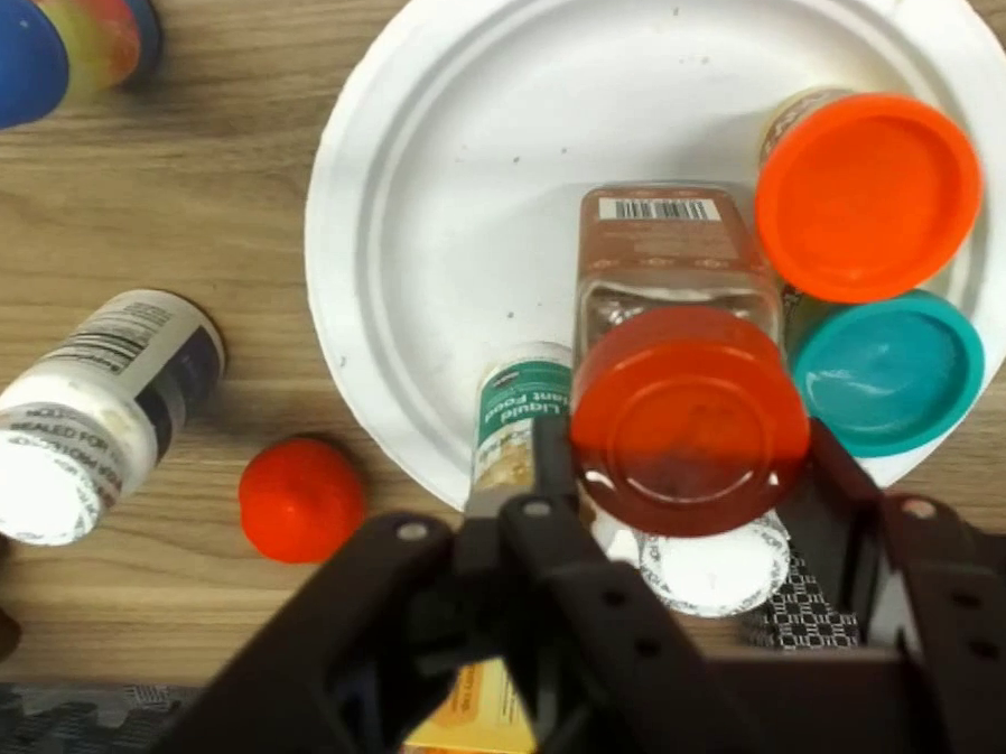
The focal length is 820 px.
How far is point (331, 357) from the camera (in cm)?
26.5
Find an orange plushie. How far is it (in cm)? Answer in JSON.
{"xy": [299, 501], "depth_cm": 27.6}
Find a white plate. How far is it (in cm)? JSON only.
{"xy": [505, 117], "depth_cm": 24.2}
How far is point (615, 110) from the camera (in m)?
0.24
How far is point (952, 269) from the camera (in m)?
0.25
